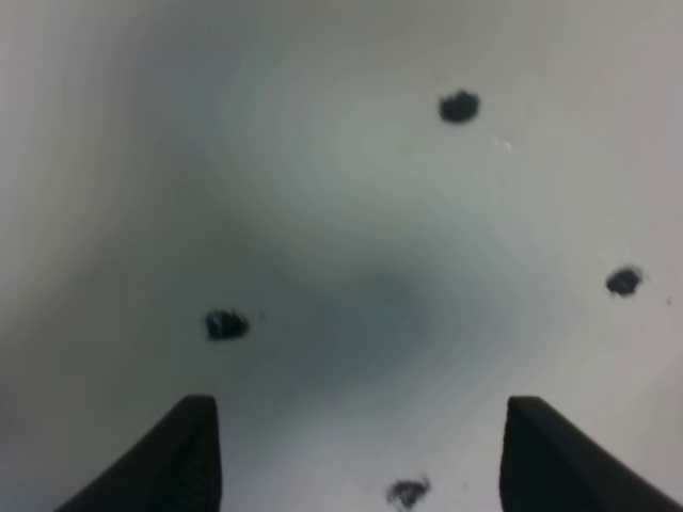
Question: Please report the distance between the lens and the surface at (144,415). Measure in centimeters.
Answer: approximately 17.3 centimeters

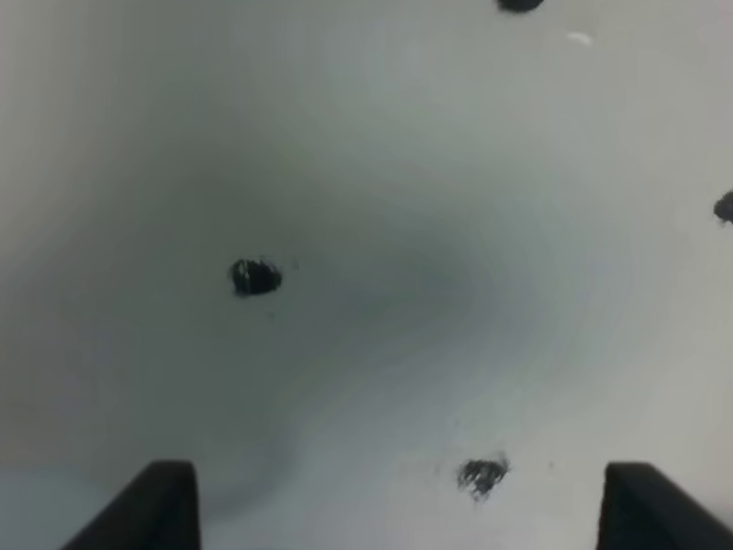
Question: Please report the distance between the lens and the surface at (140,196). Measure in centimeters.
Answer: approximately 20.1 centimeters

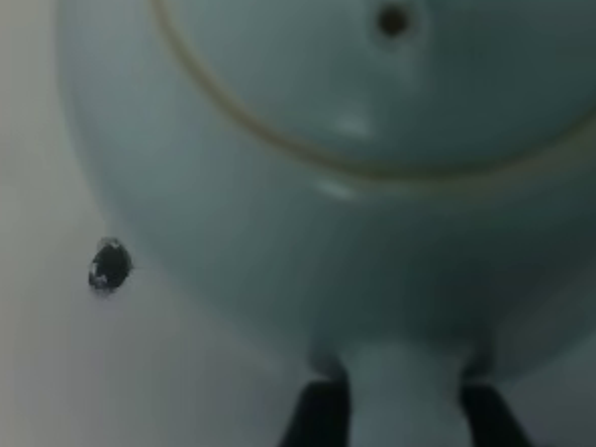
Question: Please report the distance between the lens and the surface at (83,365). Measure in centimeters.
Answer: approximately 26.6 centimeters

